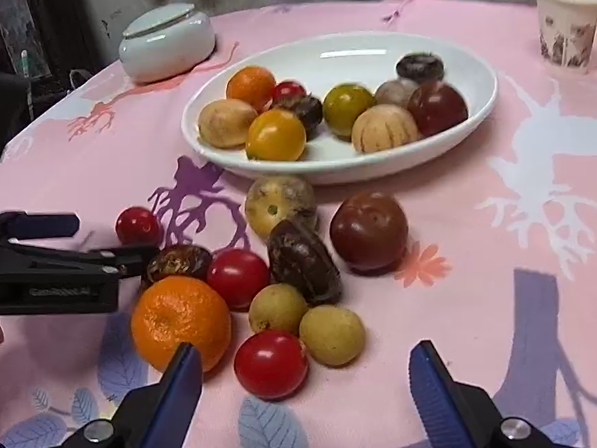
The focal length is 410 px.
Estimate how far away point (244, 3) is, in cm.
108.1
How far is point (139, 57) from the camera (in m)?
0.47
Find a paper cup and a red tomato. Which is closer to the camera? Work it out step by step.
Paper cup: at (566, 10), depth ≈ 27.5 cm
Red tomato: at (271, 365), depth ≈ 15.9 cm
Comparison: 15.9 < 27.5
Closer to the camera: red tomato
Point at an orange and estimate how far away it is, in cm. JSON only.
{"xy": [178, 311], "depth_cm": 16.6}
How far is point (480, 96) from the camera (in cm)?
27.7
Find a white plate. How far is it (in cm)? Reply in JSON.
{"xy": [322, 61], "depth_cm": 39.2}
